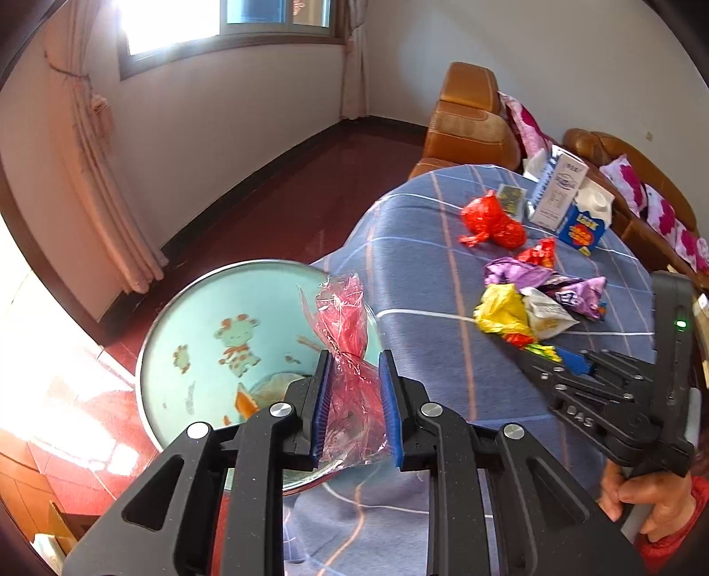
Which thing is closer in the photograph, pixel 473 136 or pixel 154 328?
pixel 154 328

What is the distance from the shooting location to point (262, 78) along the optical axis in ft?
3.529

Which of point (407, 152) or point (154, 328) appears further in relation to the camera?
point (407, 152)

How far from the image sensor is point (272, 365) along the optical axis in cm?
39.6

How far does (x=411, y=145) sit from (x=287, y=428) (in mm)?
2504

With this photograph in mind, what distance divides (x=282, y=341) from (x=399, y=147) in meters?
2.190

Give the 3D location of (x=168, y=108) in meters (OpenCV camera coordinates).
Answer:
(-0.725, -0.708, 0.693)

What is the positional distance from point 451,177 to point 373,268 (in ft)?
0.825

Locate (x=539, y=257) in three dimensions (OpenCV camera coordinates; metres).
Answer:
(0.208, -0.038, 0.255)

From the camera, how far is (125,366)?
72.2 cm

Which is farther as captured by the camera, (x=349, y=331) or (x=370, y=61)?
(x=370, y=61)

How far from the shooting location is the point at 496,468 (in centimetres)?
6.0

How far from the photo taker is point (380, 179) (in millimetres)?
1661

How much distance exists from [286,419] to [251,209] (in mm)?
1464

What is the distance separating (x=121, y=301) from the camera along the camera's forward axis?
0.784 metres

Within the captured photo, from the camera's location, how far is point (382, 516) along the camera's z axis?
17.7 cm

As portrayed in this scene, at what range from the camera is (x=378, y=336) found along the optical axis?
22.3 cm

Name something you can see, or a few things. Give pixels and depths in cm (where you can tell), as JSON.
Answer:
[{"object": "crumpled pink see-through plastic wrap", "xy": [344, 328]}, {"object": "teal cartoon-printed bin", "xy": [200, 337], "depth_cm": 27.2}, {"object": "brown sofa", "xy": [474, 115], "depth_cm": 92.7}]
